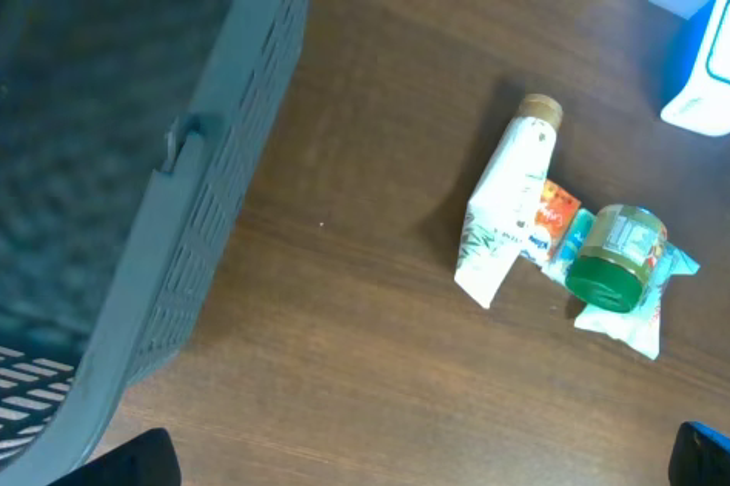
need width of the jar @ (622, 246)
approx. 6.4 centimeters
How far off is the jar @ (622, 246) from whoever took this picture?
approx. 43.5 centimeters
Work out how long the jar @ (622, 246) is.
approx. 9.6 centimeters
